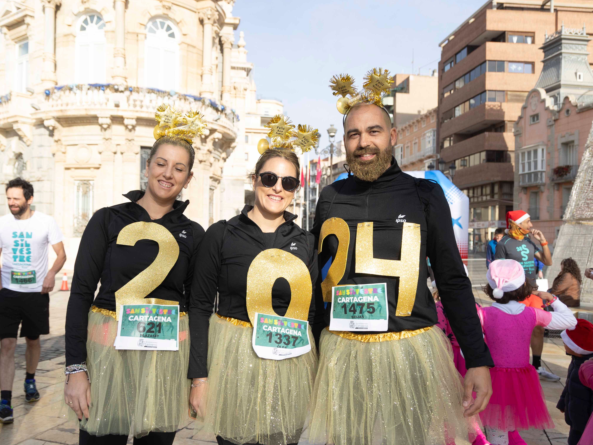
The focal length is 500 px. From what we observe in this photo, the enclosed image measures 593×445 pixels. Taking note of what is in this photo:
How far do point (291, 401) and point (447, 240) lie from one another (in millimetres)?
1130

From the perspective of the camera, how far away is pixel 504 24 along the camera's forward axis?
46223mm

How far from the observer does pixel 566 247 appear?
526 inches

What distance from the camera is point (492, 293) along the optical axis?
388cm

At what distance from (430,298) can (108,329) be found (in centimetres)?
170

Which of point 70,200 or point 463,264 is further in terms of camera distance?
point 70,200

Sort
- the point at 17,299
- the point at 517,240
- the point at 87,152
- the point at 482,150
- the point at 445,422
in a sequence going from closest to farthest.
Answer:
the point at 445,422 → the point at 17,299 → the point at 517,240 → the point at 87,152 → the point at 482,150

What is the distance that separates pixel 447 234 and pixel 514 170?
41.5 meters

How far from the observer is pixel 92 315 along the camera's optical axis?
261 centimetres

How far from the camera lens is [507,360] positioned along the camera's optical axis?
3630 mm

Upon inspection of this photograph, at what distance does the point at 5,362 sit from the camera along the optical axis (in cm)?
468

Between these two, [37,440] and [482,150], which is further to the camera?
[482,150]

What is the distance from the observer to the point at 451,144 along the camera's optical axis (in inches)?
2069

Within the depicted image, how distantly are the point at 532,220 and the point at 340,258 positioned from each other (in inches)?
1516

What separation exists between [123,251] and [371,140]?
1.44 m

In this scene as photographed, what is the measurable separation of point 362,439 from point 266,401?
1.58 ft

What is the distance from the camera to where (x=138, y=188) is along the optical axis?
69.4 ft

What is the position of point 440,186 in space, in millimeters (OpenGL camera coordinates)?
(733, 182, -2647)

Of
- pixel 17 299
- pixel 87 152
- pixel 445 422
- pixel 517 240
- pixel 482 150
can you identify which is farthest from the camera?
pixel 482 150

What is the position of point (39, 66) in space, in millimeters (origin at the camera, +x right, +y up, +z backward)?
(-10704, 6484, -20250)

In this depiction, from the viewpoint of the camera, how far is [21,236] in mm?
4998

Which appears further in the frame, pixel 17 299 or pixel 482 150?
pixel 482 150

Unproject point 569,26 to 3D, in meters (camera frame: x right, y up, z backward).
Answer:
(23.25, 16.71, -45.33)
